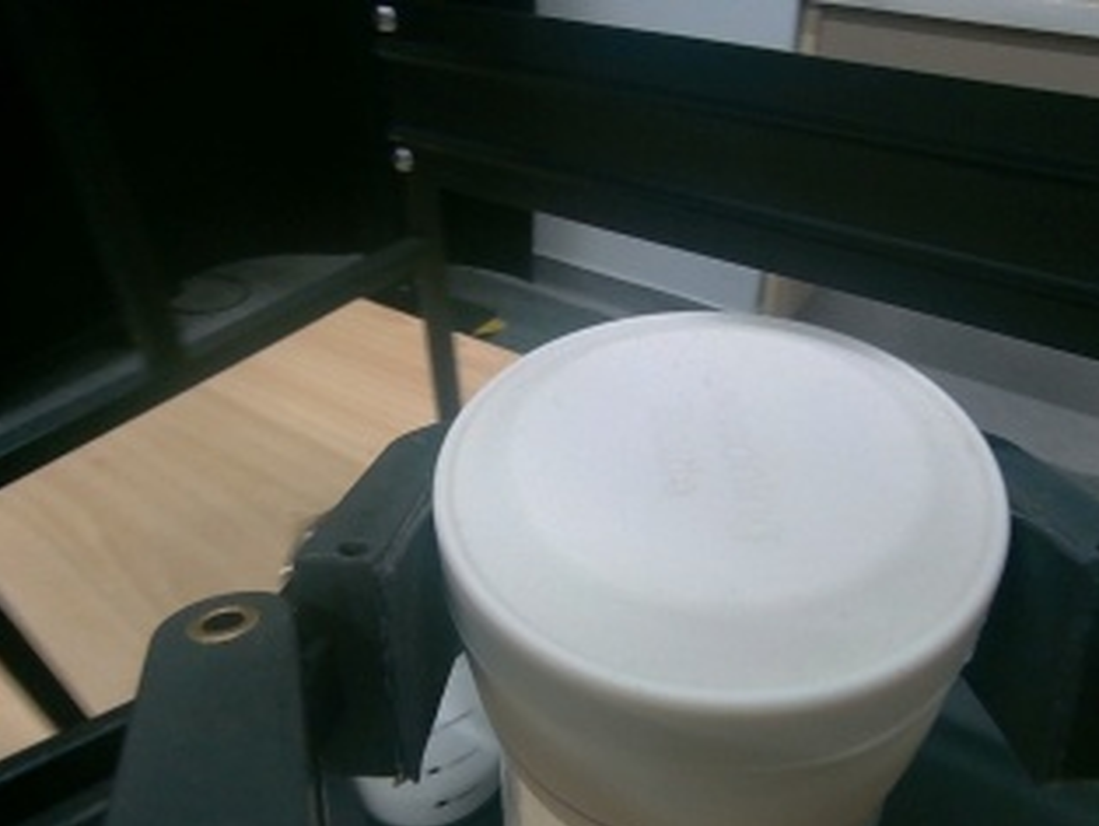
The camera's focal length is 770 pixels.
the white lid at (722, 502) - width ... 0.06m
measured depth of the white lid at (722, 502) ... 0.08m
